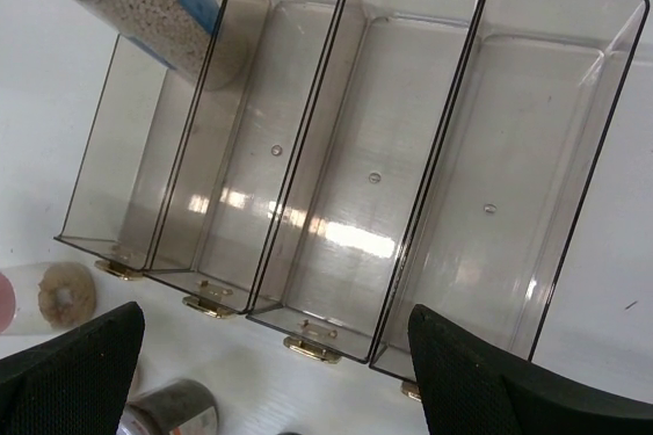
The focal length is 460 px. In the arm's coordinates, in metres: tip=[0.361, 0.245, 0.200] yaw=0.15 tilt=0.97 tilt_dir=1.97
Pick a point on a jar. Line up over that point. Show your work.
Jar: pixel (167, 428)
Where the gripper would land: (374, 294)
Error right in the picture: about -0.125 m
Error up in the picture: about -0.087 m
Picture right, in the arm's axes = (cos(yaw), sin(yaw)) = (cos(0.15), sin(0.15)) = (0.989, 0.149)
Picture up, in the arm's axes = (-sin(yaw), cos(yaw)) = (-0.149, 0.989)
Move = error right * picture right + error up * picture up = -0.125 * (0.989, 0.149) + (-0.087) * (-0.149, 0.989) = (-0.111, -0.105) m
Target = tip + move = (0.361, 0.245) + (-0.111, -0.105) = (0.250, 0.140) m
Distance to move = sqrt((-0.111)^2 + (-0.105)^2) = 0.153 m
Lined up to begin with (within 0.02 m)? 0.153 >= 0.02, so no
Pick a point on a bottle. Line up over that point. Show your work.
Bottle: pixel (41, 298)
Where the gripper would land: (374, 294)
Error right in the picture: about -0.247 m
Error up in the picture: about -0.004 m
Picture right, in the arm's axes = (cos(yaw), sin(yaw)) = (cos(0.15), sin(0.15)) = (0.989, 0.149)
Picture up, in the arm's axes = (-sin(yaw), cos(yaw)) = (-0.149, 0.989)
Move = error right * picture right + error up * picture up = -0.247 * (0.989, 0.149) + (-0.004) * (-0.149, 0.989) = (-0.244, -0.041) m
Target = tip + move = (0.361, 0.245) + (-0.244, -0.041) = (0.117, 0.204) m
Distance to move = sqrt((-0.244)^2 + (-0.041)^2) = 0.247 m
Lined up to begin with (within 0.02 m)? 0.247 >= 0.02, so no
